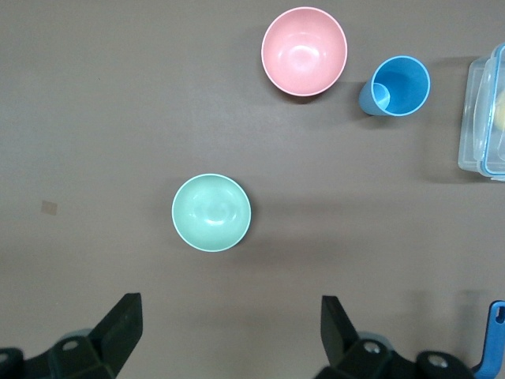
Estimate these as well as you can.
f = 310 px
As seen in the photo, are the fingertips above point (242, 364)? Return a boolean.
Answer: True
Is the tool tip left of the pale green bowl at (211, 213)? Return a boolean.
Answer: False
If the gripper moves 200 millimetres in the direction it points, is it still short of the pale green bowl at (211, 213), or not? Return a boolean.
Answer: True
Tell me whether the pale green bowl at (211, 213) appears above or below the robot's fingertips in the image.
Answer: Above
